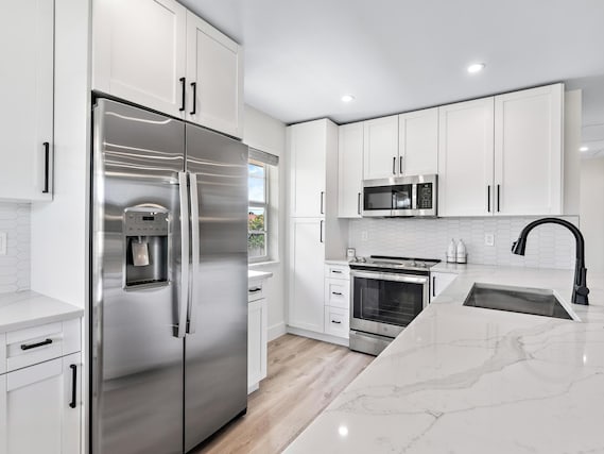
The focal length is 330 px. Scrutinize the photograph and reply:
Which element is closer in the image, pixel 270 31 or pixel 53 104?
pixel 53 104

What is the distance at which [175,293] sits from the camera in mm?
1663

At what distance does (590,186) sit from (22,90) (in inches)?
278

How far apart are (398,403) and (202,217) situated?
1471mm

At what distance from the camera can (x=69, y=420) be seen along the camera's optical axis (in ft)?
4.61

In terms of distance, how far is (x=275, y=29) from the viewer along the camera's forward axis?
208 cm

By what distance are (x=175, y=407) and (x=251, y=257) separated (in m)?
2.00

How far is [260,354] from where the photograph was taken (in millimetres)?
2509

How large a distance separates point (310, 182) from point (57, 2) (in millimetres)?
2572

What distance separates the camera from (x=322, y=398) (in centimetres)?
247

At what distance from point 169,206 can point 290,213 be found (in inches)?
90.5

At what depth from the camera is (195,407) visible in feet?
5.93

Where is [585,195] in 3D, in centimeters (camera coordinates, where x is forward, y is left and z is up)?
(546, -455, 51)

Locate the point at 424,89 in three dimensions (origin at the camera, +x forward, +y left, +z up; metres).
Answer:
(2.98, -1.08, 1.21)

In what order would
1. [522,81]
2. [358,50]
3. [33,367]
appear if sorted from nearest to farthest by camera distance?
1. [33,367]
2. [358,50]
3. [522,81]

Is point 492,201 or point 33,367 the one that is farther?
point 492,201

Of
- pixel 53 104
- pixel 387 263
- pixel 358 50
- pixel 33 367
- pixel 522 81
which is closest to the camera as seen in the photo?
pixel 33 367

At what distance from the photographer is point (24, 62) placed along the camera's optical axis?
153 cm

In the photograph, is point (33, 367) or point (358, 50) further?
point (358, 50)

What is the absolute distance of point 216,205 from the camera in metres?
1.90

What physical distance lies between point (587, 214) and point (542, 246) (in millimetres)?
3138

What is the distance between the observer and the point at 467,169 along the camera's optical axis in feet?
10.5

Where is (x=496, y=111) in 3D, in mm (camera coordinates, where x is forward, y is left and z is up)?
(3037, -1743, 1039)
